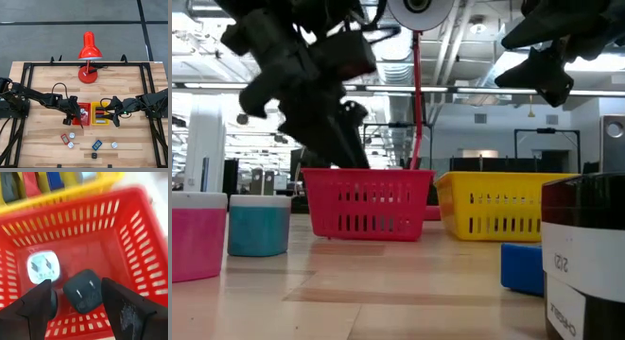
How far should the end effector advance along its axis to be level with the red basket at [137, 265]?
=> Approximately 4.2 centimeters.
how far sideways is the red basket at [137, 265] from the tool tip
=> Right 6.3 centimeters.
